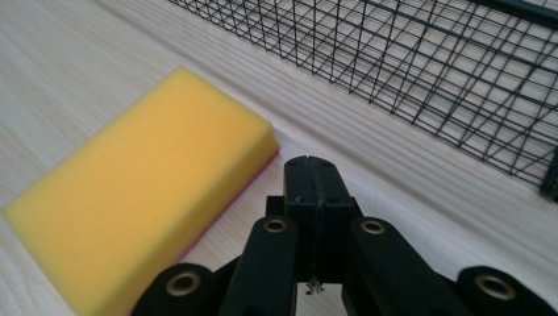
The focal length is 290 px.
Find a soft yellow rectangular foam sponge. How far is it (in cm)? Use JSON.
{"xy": [111, 215], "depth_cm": 12.2}
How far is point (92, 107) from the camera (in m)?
0.191
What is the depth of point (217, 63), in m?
0.197
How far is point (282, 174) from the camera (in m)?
0.154
